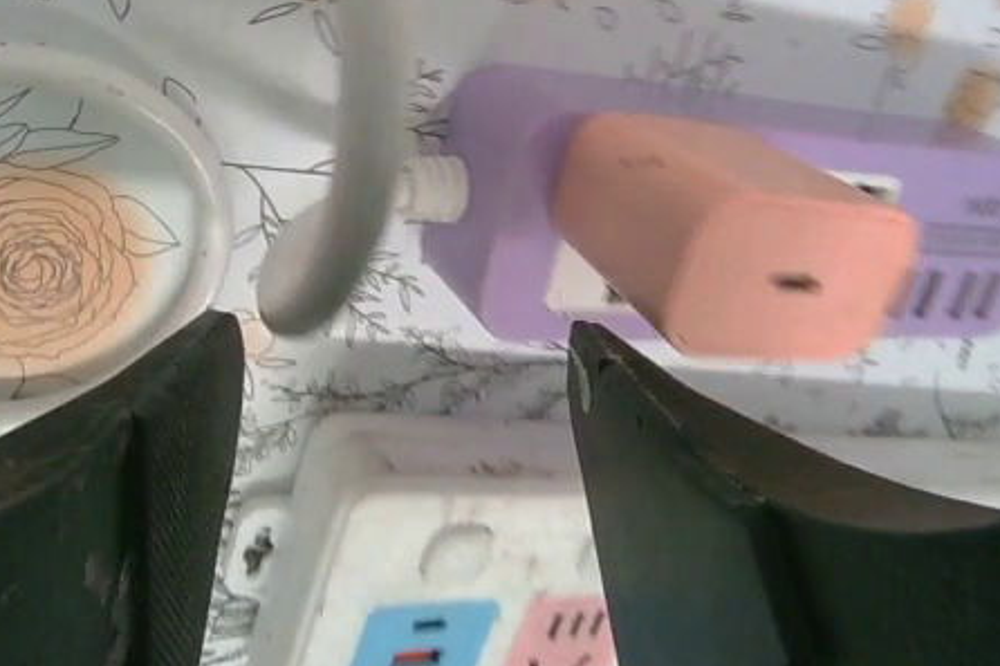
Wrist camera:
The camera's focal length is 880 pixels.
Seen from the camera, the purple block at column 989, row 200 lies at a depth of 206 millimeters.
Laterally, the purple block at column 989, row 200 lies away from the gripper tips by 139 millimeters to the right.
